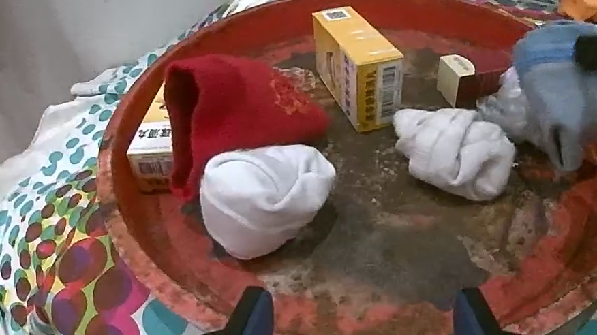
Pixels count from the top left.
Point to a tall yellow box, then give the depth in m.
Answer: [359, 67], 0.229 metres
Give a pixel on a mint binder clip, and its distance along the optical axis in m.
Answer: not in frame
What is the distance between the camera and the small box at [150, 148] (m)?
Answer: 0.210
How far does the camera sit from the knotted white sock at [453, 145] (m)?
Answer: 0.212
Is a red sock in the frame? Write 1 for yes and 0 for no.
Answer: 1
